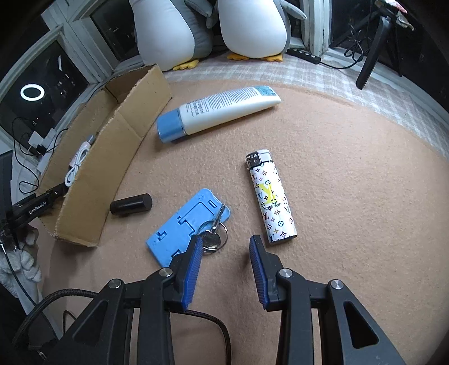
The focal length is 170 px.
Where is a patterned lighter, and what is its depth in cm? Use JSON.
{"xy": [271, 196], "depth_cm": 13.3}
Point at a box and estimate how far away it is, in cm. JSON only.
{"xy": [112, 157], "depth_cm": 16.3}
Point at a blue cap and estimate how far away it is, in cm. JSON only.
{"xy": [171, 126], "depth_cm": 17.0}
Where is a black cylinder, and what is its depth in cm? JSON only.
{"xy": [130, 204], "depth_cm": 15.7}
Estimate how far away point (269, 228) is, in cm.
12.5
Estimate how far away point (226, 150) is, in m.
0.173
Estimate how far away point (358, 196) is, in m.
0.125
